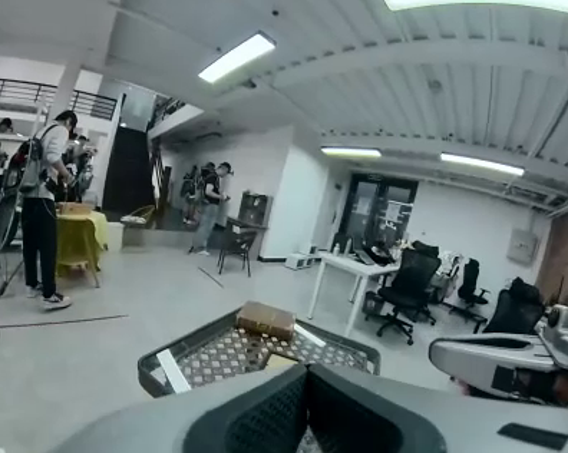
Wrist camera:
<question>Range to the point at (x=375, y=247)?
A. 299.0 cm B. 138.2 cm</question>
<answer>A. 299.0 cm</answer>
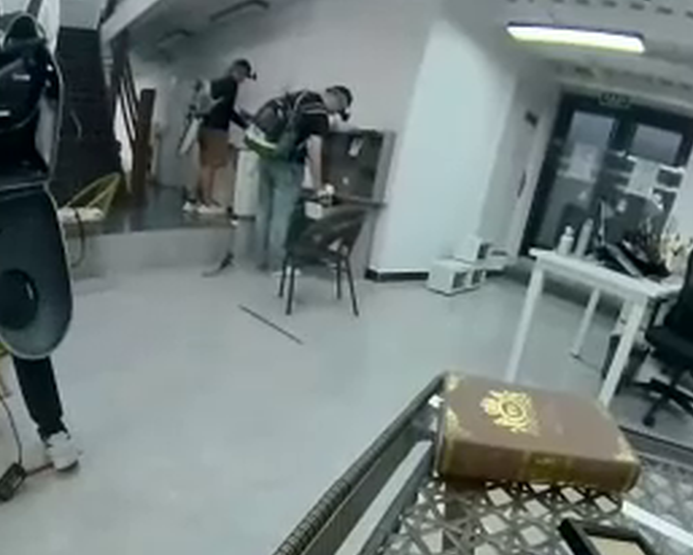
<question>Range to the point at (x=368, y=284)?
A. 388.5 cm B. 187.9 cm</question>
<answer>A. 388.5 cm</answer>
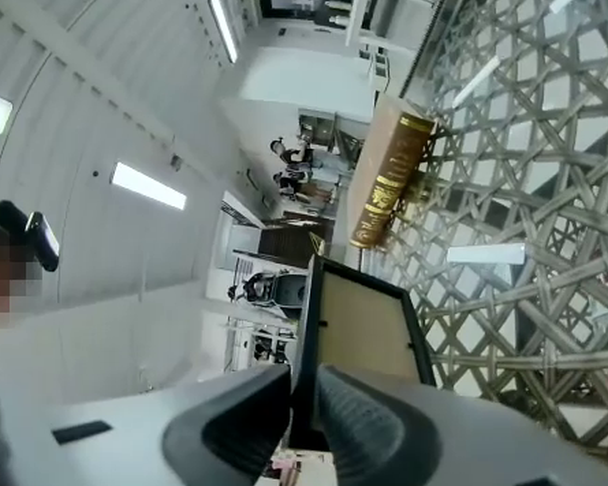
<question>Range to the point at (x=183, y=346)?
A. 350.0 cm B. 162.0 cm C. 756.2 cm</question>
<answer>A. 350.0 cm</answer>
